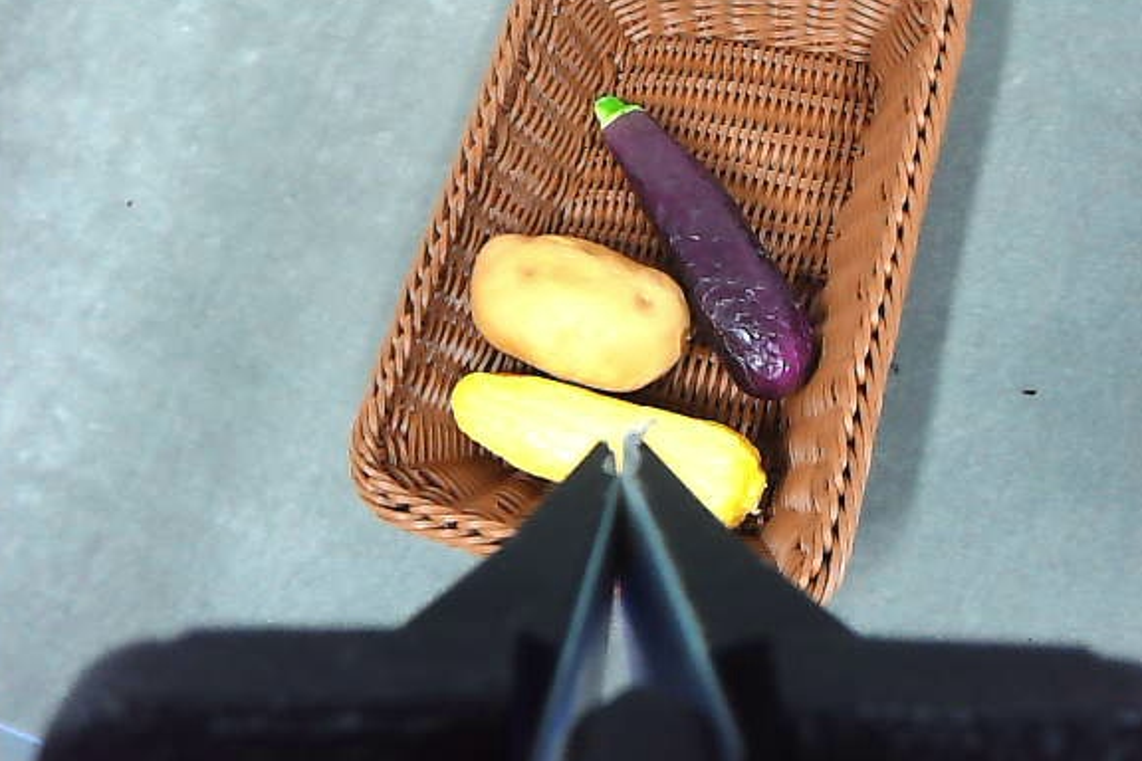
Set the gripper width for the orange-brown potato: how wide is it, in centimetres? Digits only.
5.5
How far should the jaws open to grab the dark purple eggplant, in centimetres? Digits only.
3.4
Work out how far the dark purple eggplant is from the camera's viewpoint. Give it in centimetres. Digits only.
36.0
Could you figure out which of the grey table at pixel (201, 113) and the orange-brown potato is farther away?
grey table
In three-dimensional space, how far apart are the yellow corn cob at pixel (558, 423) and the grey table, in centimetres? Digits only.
29.6
